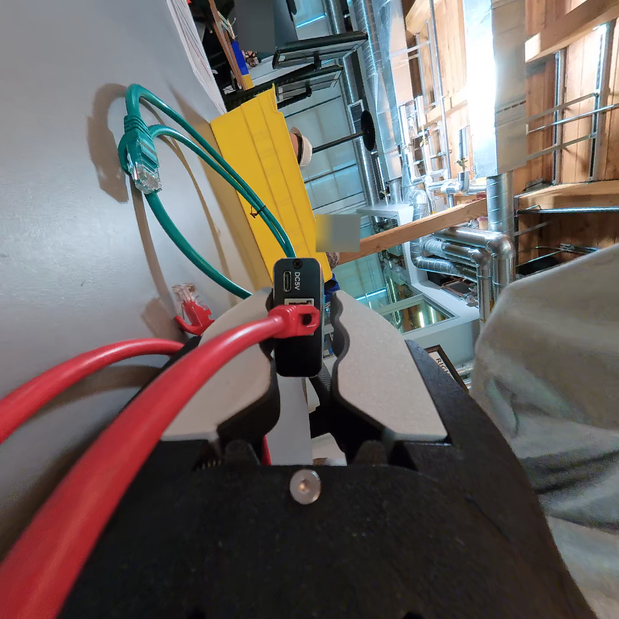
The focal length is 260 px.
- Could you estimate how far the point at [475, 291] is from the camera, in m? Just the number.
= 3.424
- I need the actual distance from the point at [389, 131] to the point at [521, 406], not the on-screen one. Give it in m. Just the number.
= 5.802
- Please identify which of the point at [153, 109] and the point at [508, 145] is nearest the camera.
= point at [153, 109]
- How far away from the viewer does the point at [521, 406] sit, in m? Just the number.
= 0.143
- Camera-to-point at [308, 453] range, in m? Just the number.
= 0.312
